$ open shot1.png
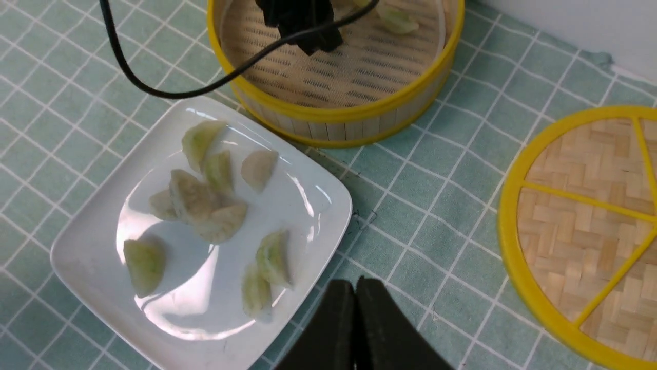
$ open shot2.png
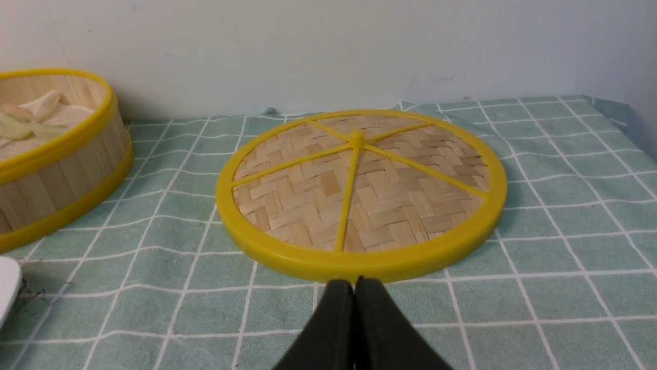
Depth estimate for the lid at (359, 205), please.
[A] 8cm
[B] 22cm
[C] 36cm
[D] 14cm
[C] 36cm
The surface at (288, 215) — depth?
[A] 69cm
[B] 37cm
[B] 37cm
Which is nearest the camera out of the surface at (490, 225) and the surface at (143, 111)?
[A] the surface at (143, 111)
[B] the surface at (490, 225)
[B] the surface at (490, 225)
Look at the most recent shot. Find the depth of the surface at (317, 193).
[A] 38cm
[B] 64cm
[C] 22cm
[A] 38cm
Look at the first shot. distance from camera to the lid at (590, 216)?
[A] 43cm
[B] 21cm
[A] 43cm
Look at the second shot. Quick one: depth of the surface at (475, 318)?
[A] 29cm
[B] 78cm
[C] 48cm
[A] 29cm
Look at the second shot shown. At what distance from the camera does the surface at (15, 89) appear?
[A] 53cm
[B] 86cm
[A] 53cm
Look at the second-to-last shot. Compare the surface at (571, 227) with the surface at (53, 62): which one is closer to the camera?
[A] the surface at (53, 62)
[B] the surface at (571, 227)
[B] the surface at (571, 227)
